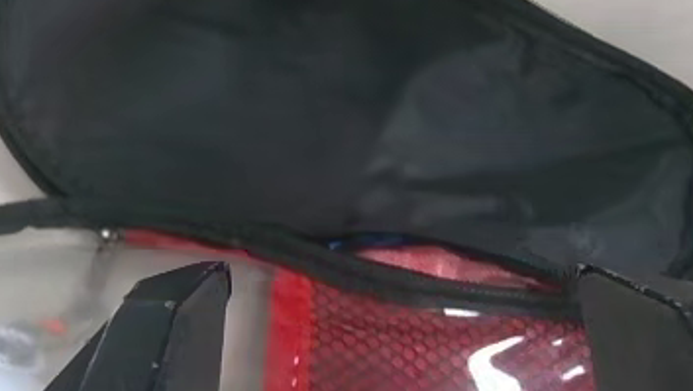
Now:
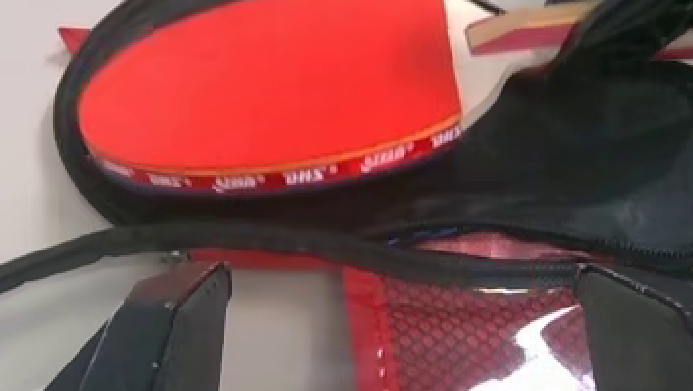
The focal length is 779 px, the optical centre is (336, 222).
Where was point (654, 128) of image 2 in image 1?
[628, 152]
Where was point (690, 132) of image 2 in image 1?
[665, 161]
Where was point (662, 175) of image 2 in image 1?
[629, 203]
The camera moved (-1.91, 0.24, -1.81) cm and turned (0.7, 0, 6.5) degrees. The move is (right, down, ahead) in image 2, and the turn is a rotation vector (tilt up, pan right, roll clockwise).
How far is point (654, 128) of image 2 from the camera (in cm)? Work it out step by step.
Match in image 1: (628, 152)
Lens distortion: small
Corrected for the turn = (628, 152) rotated by (-0.7, 0, -6.5) degrees = (618, 129)
Parallax in x = 618 - 654 = -36 px
Pixels from centre = 618 - 336 = 282 px
Depth = (focal length × move right - pixels from centre × move ahead) / parallax = (779 × (-1.91) - 282 × (-1.81)) / (-36) = (-1487.89 - (-510.42)) / (-36) = -977.47 / (-36) = 27.2 cm
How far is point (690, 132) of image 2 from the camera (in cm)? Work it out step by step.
Match in image 1: (665, 161)
Lens distortion: small
Corrected for the turn = (665, 161) rotated by (-0.7, 0, -6.5) degrees = (656, 134)
Parallax in x = 656 - 690 = -34 px
Pixels from centre = 656 - 336 = 320 px
Depth = (focal length × move right - pixels from centre × move ahead) / parallax = (779 × (-1.91) - 320 × (-1.81)) / (-34) = (-1487.89 - (-579.2)) / (-34) = -908.69 / (-34) = 26.7 cm
